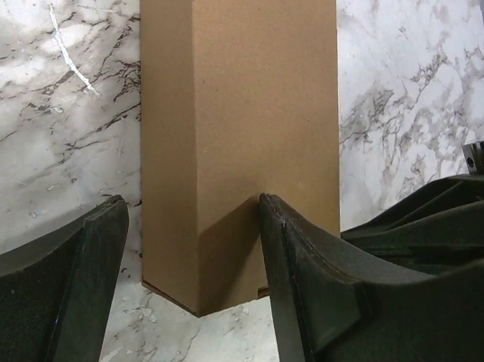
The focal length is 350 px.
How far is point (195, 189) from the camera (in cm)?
13.3
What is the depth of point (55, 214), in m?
0.15
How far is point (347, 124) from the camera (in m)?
0.28
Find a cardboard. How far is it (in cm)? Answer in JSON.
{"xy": [239, 21], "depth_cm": 14.6}
